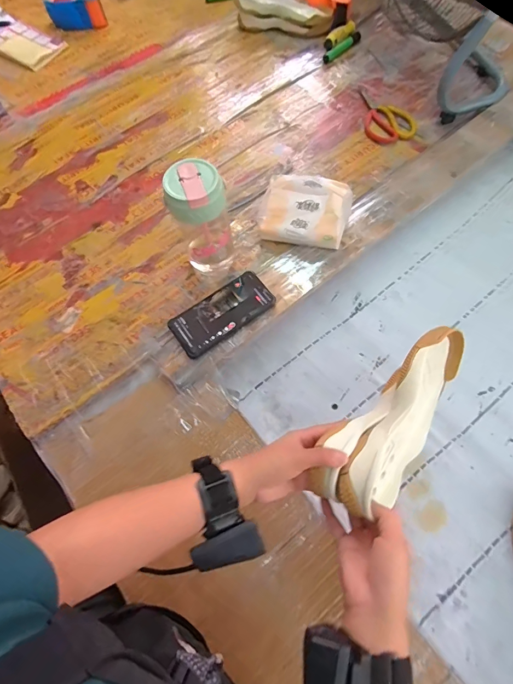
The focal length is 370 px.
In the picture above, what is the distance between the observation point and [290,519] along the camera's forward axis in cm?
49.2

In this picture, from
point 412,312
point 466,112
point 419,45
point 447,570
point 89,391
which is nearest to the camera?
point 447,570

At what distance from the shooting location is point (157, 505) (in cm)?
34.5

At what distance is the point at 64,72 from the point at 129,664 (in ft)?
3.963

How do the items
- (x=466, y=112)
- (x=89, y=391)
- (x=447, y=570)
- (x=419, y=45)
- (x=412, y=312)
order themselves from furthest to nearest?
(x=419, y=45) > (x=466, y=112) > (x=412, y=312) > (x=89, y=391) > (x=447, y=570)

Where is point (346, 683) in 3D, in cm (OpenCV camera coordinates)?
(6.8, 25.7, 27.8)

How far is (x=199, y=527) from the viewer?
0.368 meters

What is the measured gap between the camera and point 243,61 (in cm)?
89.9

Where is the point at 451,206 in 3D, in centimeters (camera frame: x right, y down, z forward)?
(39.1, -27.2, 72.7)

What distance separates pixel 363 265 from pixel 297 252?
137 mm

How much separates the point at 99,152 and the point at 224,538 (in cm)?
81.3

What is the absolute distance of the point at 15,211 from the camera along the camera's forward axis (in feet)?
2.469

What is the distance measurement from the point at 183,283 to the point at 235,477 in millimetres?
376

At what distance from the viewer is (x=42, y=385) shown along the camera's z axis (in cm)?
58.9

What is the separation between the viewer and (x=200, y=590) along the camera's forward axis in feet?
1.553

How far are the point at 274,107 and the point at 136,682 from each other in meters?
0.946

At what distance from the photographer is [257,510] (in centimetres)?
50.2

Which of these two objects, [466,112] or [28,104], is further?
[28,104]

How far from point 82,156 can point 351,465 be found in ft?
2.722

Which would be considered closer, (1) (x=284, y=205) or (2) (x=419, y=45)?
(1) (x=284, y=205)

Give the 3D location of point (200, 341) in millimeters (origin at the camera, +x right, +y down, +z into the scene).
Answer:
(-87, -1, 580)

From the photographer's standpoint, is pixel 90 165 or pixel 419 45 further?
pixel 419 45

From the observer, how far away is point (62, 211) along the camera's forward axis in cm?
74.0
